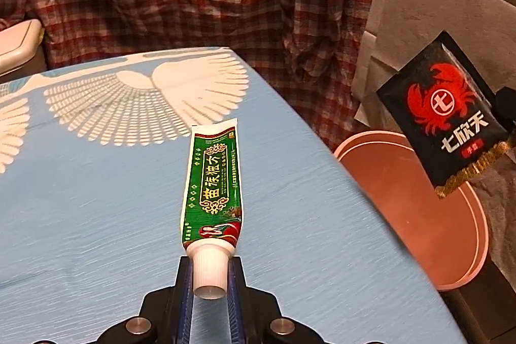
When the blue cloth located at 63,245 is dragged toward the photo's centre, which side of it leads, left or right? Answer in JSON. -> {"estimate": "right"}
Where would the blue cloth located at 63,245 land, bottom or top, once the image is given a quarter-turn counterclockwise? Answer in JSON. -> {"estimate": "bottom"}
